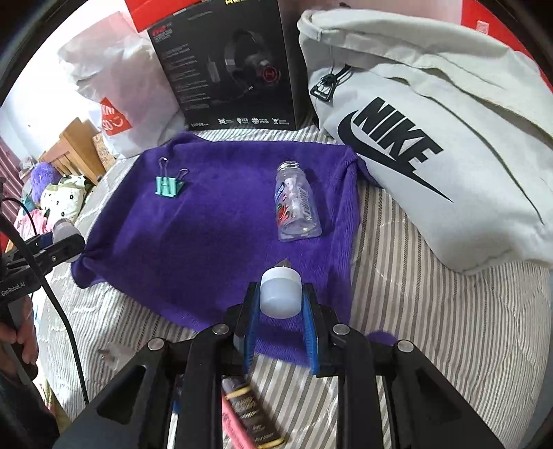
Prompt: Measured side to side, is the bottle @ (296,211) larger than 3 inches? Yes or no?
Response: no

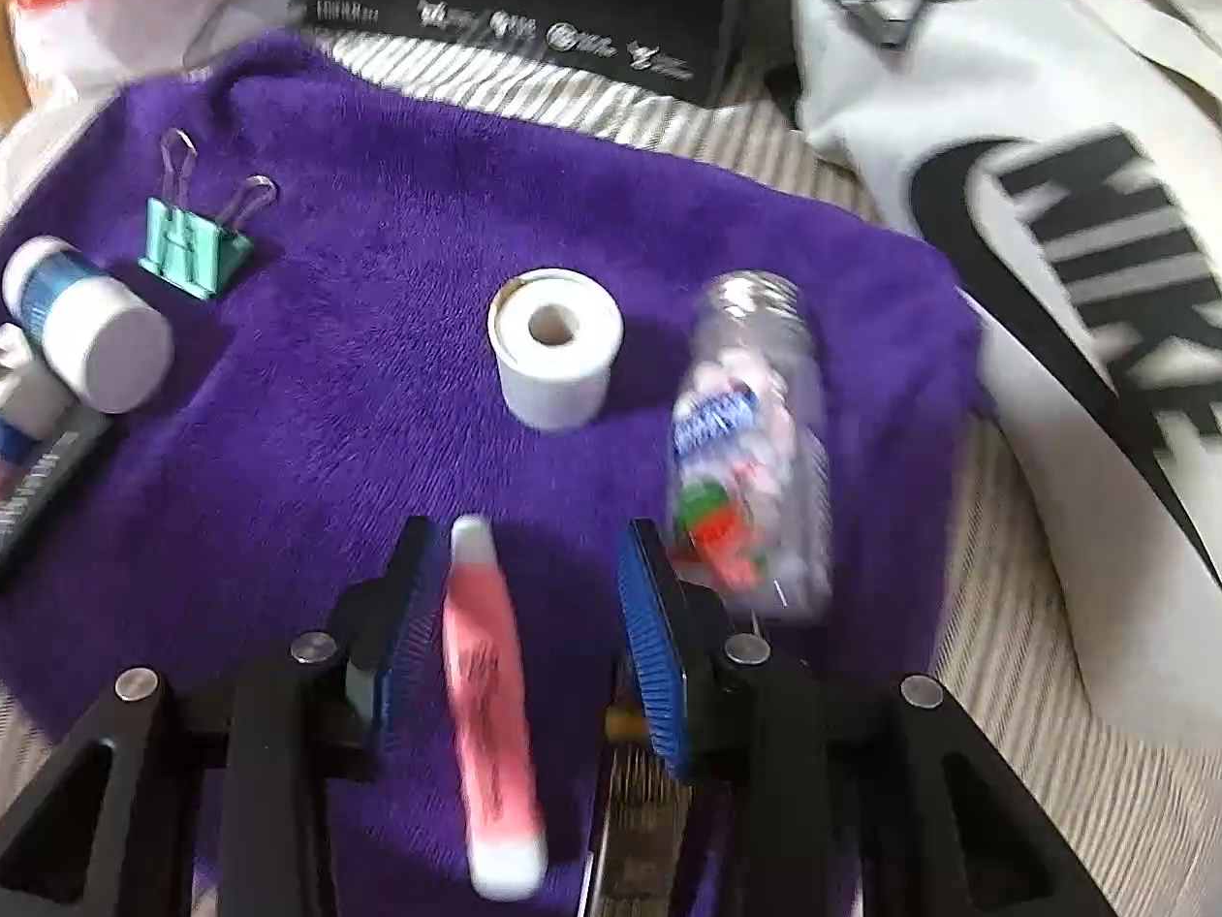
Prompt: Measured side to side, is the white tape roll @ (552,322) larger than 0.6 inches? Yes or no?
Response: yes

